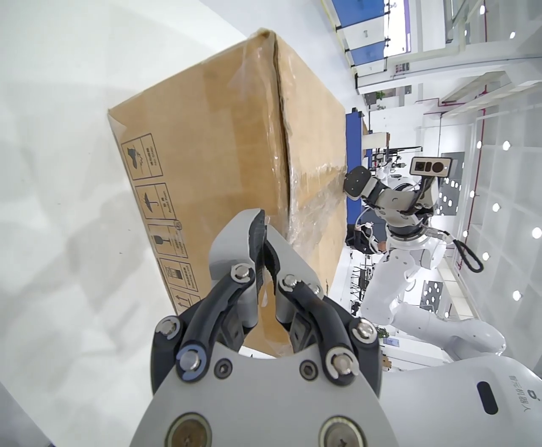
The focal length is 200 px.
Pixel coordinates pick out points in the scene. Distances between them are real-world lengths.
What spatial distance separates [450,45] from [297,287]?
746.7 cm

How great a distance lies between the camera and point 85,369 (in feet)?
0.51

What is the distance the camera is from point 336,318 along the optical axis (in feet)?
0.23

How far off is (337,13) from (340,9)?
0.309ft

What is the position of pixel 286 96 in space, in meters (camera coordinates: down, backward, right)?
(-0.078, -0.117, 0.013)

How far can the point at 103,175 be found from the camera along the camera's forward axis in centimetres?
17.0

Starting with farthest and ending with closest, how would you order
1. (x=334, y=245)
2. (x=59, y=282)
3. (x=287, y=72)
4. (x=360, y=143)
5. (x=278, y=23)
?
(x=278, y=23), (x=360, y=143), (x=334, y=245), (x=59, y=282), (x=287, y=72)

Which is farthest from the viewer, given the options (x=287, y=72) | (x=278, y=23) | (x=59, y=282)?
(x=278, y=23)

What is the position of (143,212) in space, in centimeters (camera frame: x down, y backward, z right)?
(-1.5, -19.6, -11.8)

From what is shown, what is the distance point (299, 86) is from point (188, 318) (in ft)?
0.50

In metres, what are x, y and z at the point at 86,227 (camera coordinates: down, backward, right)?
(-0.001, -0.160, -0.145)

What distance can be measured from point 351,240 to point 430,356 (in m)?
4.42

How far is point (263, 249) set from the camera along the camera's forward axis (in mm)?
115

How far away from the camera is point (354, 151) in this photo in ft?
3.58

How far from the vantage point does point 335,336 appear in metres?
0.06

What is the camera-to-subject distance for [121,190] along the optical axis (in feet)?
0.60

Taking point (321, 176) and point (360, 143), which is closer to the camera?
point (321, 176)

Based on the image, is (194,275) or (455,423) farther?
(455,423)

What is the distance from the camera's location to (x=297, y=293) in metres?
0.08

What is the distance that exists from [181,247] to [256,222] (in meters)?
0.11

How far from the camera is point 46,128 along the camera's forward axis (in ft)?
0.44

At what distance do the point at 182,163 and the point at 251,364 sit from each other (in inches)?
5.54

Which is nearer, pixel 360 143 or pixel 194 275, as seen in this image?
pixel 194 275
